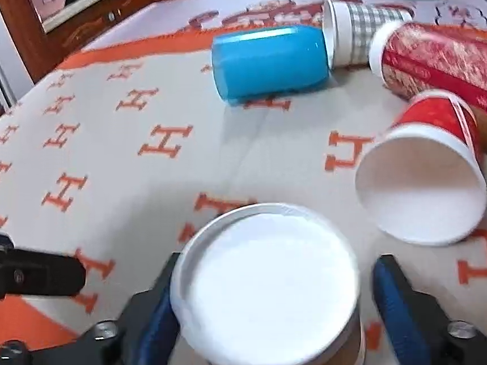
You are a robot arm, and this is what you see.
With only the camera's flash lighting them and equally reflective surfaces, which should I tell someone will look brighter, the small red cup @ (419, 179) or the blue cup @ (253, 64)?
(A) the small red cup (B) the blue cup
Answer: (A) the small red cup
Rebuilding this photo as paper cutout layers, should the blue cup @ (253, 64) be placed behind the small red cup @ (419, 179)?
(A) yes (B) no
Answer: (A) yes
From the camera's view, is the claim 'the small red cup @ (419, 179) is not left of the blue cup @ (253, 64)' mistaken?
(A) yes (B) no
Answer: (B) no
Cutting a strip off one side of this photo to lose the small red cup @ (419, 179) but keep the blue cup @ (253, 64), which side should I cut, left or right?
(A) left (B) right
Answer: (B) right
